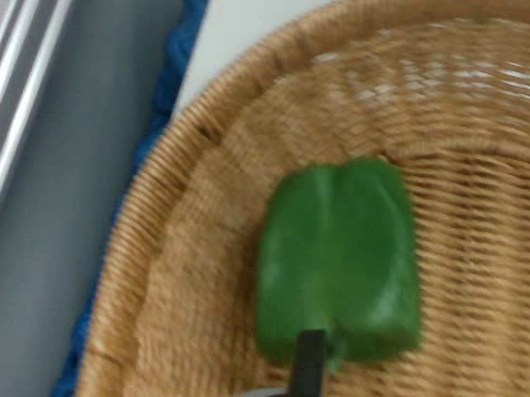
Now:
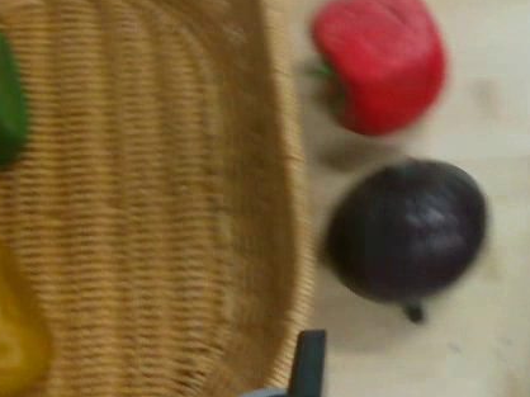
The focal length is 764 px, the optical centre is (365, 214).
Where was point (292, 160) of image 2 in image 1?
out of view
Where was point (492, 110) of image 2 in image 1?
out of view
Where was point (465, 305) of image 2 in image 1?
out of view
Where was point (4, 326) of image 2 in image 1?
out of view
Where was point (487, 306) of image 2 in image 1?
out of view
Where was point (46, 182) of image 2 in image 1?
out of view
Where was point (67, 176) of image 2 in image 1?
out of view
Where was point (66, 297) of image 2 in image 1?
out of view
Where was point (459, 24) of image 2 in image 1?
out of view
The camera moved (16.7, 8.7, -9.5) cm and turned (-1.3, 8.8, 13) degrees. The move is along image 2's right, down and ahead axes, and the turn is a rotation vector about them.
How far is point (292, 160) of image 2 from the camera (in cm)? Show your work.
Same point in image 1: out of view, so can't triangulate
Depth ≈ 36.4 cm
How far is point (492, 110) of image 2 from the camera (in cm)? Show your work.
Same point in image 1: out of view, so can't triangulate
Depth ≈ 43.4 cm
